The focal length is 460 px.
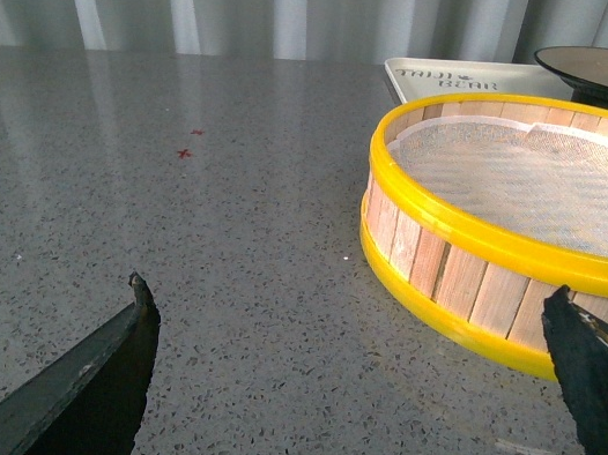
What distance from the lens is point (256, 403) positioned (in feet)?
0.648

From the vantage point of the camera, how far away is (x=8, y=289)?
250 mm

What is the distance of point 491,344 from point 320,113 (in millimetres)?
337

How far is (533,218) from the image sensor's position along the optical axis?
0.918ft

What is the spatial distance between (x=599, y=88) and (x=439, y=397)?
0.306 m

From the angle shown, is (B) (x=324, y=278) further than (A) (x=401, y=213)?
Yes

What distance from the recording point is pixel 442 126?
1.163ft

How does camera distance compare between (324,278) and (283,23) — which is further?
(283,23)

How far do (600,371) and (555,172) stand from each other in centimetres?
29.1

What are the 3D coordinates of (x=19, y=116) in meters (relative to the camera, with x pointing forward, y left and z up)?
(0.457, 0.286, 0.112)

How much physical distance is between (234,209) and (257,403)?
0.160 meters

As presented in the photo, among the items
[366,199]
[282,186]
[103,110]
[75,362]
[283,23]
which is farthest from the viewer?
[283,23]

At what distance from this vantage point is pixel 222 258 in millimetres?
280

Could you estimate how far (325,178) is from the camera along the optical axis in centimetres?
37.2

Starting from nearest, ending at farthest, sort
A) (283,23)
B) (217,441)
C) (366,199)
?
(217,441), (366,199), (283,23)

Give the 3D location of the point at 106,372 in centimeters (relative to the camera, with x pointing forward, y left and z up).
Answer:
(7.7, 3.3, -2.4)

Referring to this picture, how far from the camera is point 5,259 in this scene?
10.67 inches

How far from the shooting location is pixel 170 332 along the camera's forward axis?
229 mm

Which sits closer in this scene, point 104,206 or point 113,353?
point 113,353

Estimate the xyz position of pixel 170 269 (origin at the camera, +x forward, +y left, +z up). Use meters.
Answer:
(0.269, 0.078, -0.024)

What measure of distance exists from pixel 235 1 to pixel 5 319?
0.571 meters

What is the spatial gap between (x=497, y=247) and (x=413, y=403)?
0.076 meters

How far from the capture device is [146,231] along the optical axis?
0.985 feet
